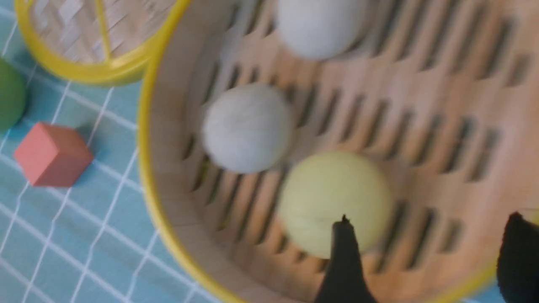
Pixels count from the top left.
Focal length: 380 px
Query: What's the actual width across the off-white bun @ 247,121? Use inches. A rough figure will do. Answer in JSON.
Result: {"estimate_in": 2}
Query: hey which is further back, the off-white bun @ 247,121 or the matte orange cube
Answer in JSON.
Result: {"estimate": "matte orange cube"}
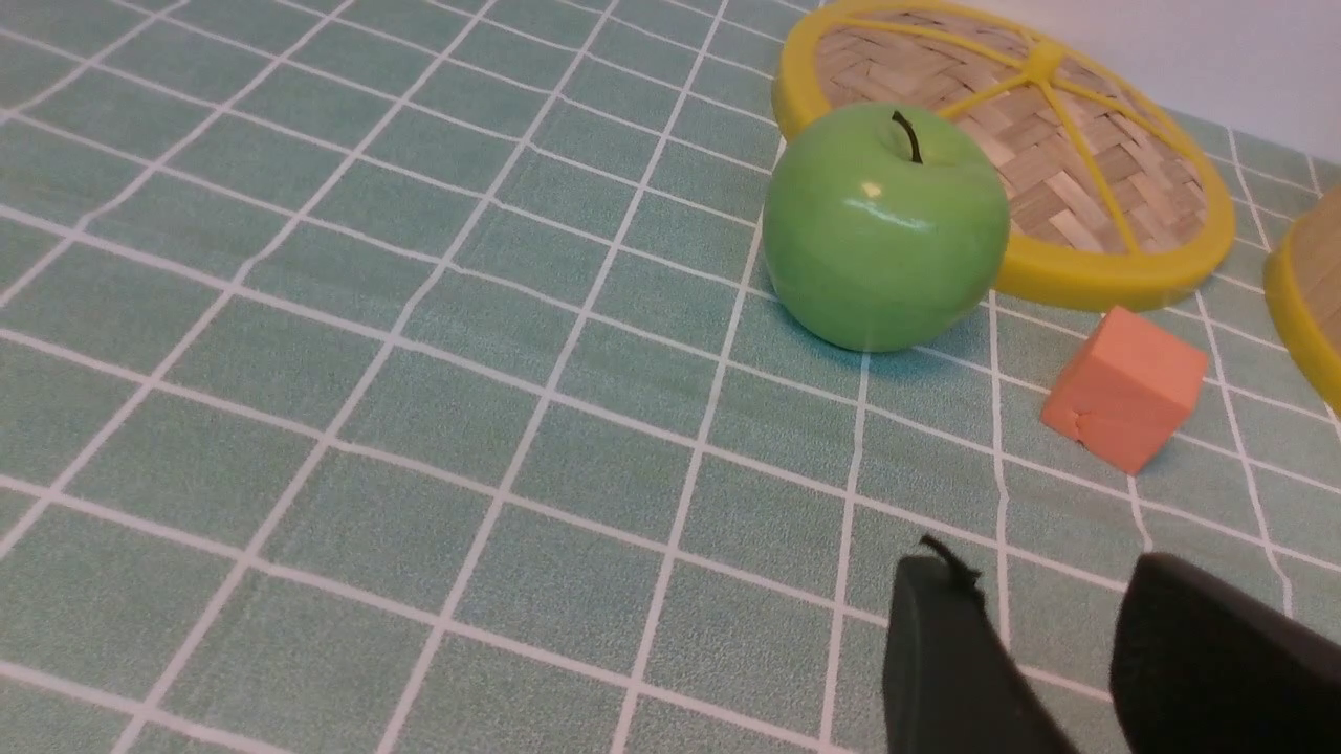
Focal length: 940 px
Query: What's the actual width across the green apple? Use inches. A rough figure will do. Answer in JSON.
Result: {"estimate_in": 3}
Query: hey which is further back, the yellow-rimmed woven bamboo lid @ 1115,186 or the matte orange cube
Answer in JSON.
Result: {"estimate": "yellow-rimmed woven bamboo lid"}
